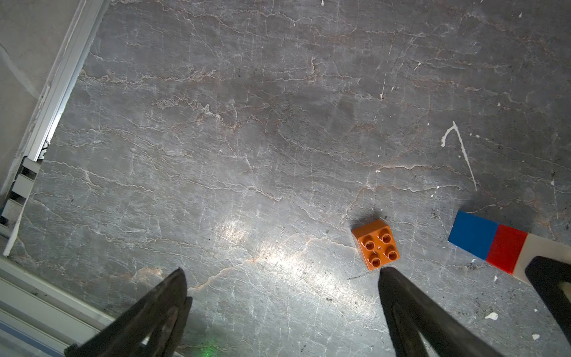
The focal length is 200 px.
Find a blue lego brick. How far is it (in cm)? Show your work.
Position in the image: (473, 233)
Endpoints: (466, 250), (478, 217)
Apparent size = √((478 − 466)² + (250 − 217)²) = 35 px
Actual size ≈ 3.0 cm
Depth = focal length × actual size / apparent size = 200 × 3.0 / 35 = 17.1 cm
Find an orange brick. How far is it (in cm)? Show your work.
Position in the image: (373, 236)
Endpoints: (360, 251), (393, 237)
Apparent size = √((393 − 360)² + (251 − 237)²) = 36 px
Actual size ≈ 3.1 cm
Depth = focal length × actual size / apparent size = 200 × 3.1 / 36 = 17.2 cm
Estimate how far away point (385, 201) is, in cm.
20.2
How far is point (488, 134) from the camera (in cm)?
19.7
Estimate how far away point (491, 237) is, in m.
0.165
